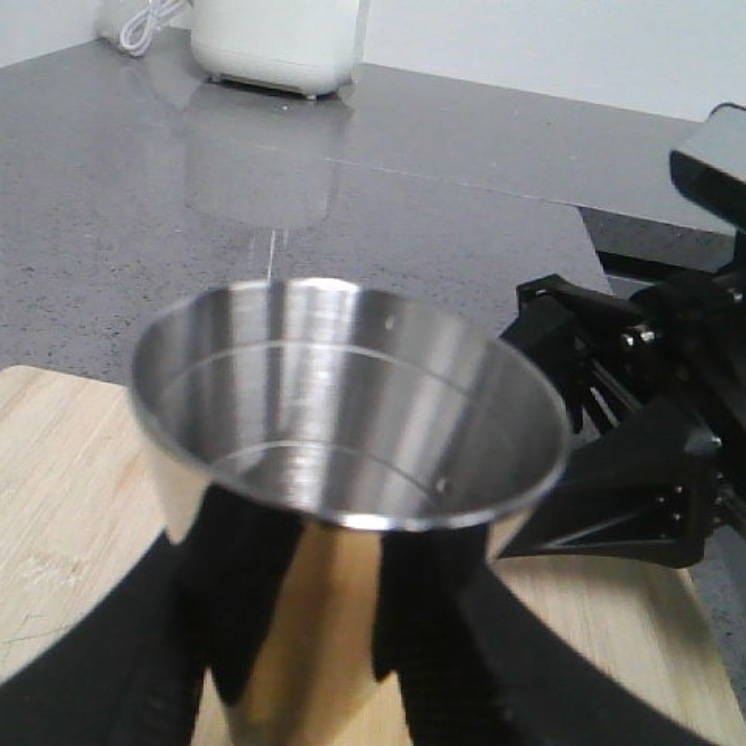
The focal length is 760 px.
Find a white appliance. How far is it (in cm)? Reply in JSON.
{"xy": [289, 45], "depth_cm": 89.2}
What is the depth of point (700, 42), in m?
1.139
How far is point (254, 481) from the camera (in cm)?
11.0
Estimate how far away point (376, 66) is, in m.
1.220
